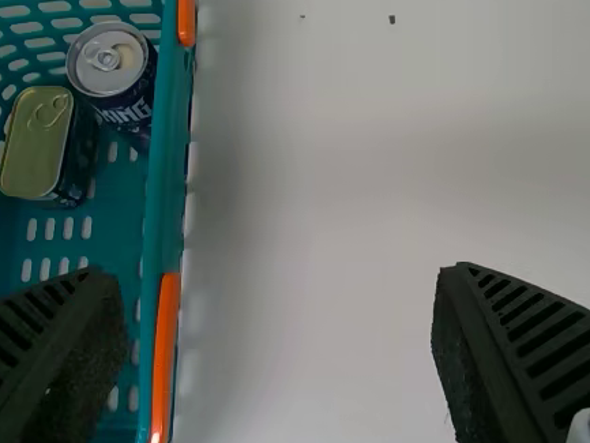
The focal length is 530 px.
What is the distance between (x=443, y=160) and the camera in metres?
0.31

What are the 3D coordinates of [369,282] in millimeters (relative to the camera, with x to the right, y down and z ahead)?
(42, 35, 298)

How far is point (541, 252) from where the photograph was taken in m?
0.29

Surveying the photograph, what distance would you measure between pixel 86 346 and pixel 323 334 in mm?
209

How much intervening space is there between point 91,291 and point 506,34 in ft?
1.01

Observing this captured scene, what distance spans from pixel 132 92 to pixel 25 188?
0.17m

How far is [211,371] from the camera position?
29.7 centimetres

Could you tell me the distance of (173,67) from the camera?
0.28m

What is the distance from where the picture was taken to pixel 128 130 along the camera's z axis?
375mm

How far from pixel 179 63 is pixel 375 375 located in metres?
0.20

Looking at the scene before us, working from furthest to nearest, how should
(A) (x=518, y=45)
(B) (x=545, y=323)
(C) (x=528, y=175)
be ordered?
(A) (x=518, y=45) > (C) (x=528, y=175) > (B) (x=545, y=323)

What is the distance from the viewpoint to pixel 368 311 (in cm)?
29.4

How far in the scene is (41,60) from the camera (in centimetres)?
48.1

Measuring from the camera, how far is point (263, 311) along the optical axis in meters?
0.30

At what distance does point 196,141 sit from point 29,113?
0.22m

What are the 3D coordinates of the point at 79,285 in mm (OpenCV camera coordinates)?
(-42, 13, 105)

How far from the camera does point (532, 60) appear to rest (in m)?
0.32

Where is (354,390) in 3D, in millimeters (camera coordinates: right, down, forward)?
(32, 91, 284)

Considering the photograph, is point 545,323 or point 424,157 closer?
point 545,323

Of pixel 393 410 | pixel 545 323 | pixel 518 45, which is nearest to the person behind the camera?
pixel 545 323

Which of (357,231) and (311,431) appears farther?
(357,231)

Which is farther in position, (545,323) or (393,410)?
(393,410)

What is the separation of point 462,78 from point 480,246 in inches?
4.13
